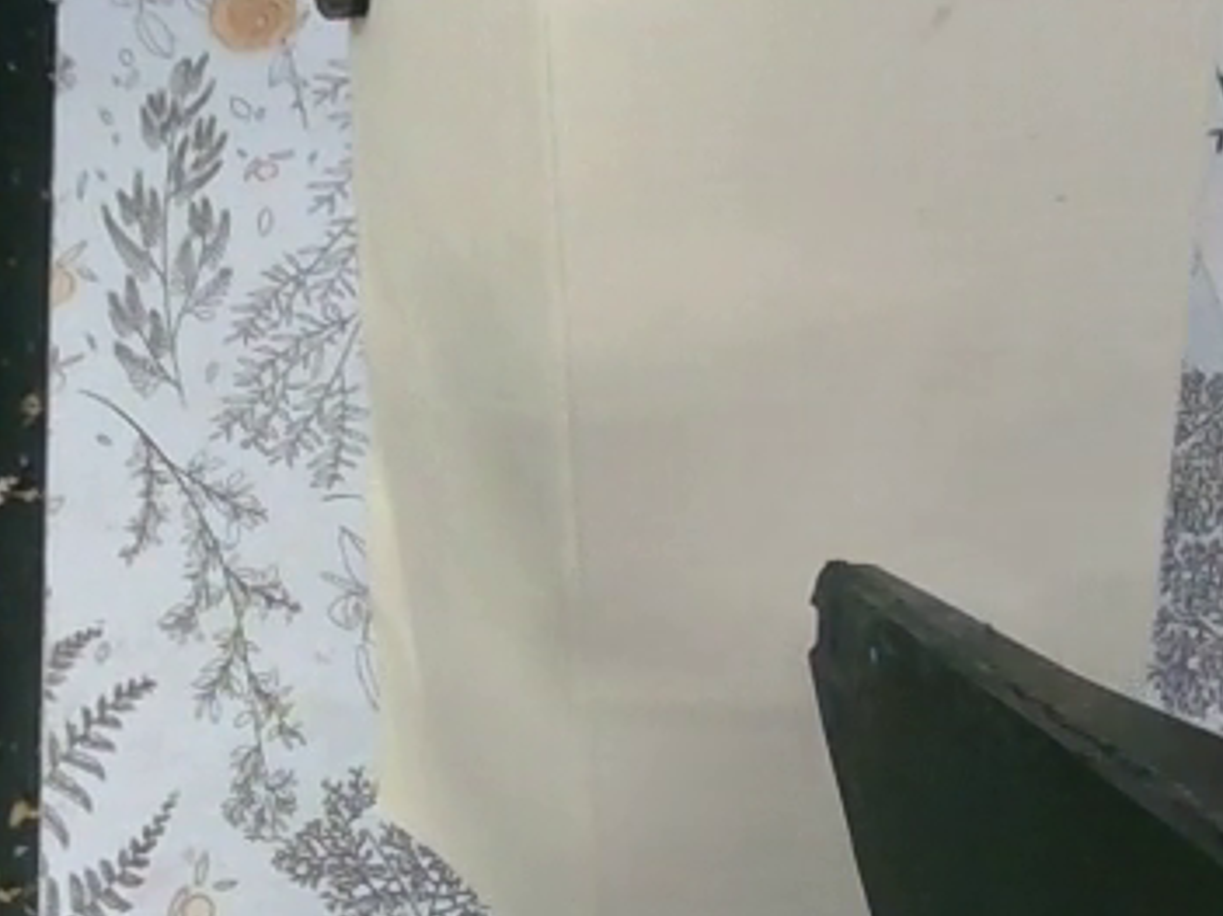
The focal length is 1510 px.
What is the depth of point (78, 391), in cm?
40.6
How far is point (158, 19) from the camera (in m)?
0.455
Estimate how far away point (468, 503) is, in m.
0.205
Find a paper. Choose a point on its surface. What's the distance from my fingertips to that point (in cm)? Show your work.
Where the fingertips would meet: at (386, 603), depth ≈ 14.9 cm
Paper: at (785, 50), depth ≈ 15.1 cm
Ahead = object depth − fingertip depth = 15.1 − 14.9 = 0.2 cm
Right of the fingertips ≈ 4.0 cm
Down from the fingertips ≈ -5.5 cm
Total distance = √(ahead² + right² + down²) = √(0.2² + 4.0² + (-5.5)²) = 6.8 cm
